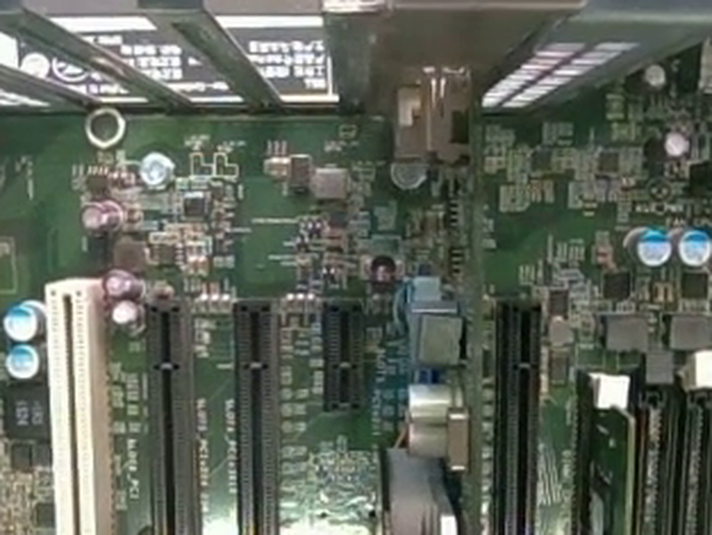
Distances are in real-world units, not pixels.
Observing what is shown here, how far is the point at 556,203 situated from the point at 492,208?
0.049 feet

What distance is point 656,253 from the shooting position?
206 millimetres

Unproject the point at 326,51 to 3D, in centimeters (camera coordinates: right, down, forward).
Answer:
(-0.4, -3.2, 13.6)

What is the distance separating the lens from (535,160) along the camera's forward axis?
20.9cm

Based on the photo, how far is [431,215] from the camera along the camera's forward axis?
0.210 meters

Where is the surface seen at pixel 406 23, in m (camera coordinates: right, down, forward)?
(0.006, -0.029, 0.108)

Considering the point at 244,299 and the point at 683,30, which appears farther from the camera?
the point at 244,299

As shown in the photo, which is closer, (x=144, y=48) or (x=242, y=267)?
(x=144, y=48)

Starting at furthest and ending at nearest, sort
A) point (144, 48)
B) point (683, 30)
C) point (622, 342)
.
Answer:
point (622, 342) → point (144, 48) → point (683, 30)

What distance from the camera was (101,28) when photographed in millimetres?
117

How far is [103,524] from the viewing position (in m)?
0.209

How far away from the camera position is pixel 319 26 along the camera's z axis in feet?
0.384

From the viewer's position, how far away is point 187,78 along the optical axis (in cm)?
16.4

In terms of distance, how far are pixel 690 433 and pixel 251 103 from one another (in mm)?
128

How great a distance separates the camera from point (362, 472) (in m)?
0.214

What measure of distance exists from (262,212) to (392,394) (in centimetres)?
5.3

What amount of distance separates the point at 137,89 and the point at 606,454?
129mm

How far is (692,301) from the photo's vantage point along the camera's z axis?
0.211 metres

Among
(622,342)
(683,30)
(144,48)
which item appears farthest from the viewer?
(622,342)

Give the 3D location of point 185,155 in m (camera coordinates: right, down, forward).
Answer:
(-0.039, -0.026, 0.210)

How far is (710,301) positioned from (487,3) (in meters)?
0.136

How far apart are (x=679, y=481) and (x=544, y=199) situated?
0.076 meters
